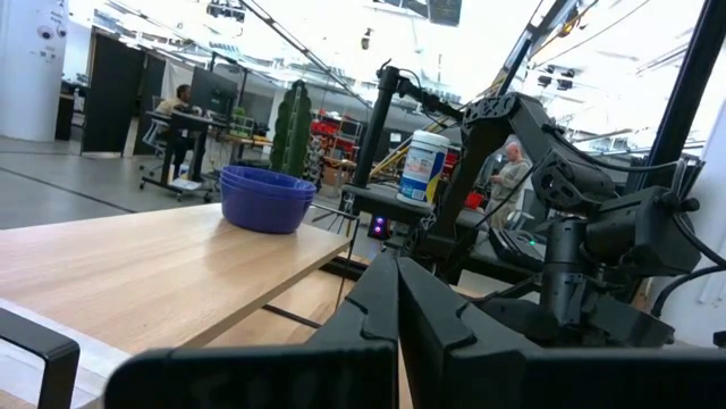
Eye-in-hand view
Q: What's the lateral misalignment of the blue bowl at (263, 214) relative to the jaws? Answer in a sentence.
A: For the fingers to line up with the blue bowl at (263, 214), the hand should shift 13 centimetres to the left.
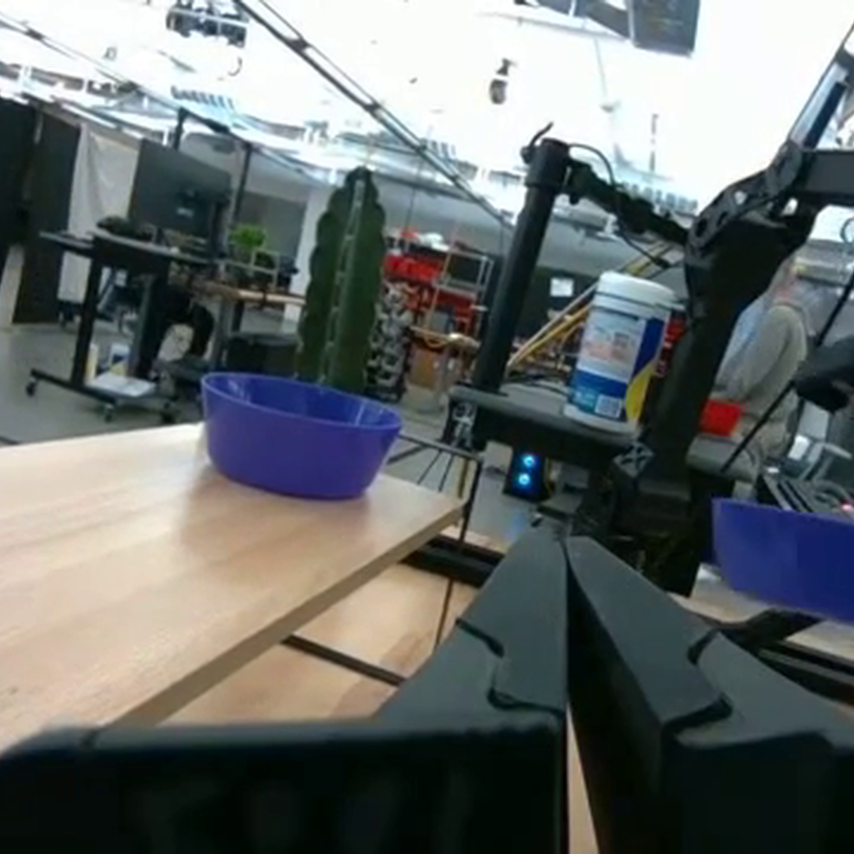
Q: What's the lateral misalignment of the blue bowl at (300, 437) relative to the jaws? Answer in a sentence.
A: For the fingers to line up with the blue bowl at (300, 437), the hand should shift 12 centimetres to the left.
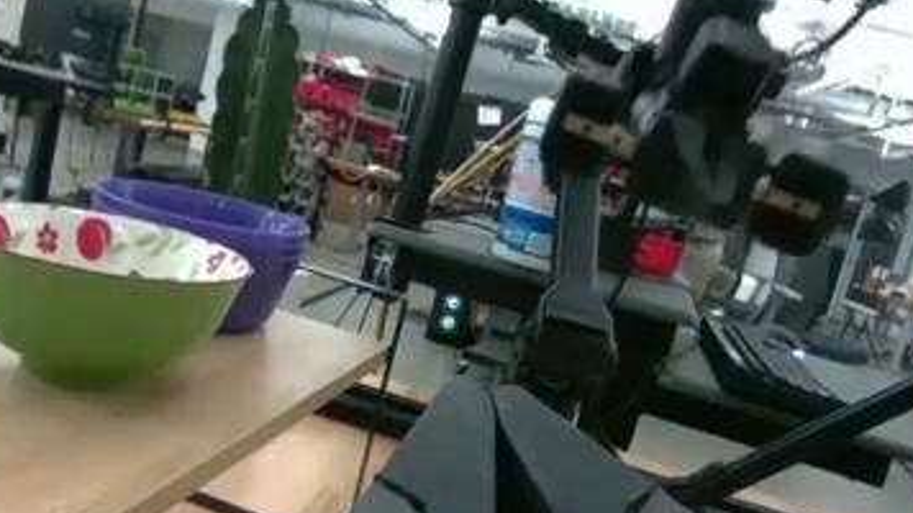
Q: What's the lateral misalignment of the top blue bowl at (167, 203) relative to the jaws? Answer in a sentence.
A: For the fingers to line up with the top blue bowl at (167, 203), the hand should shift 16 centimetres to the left.
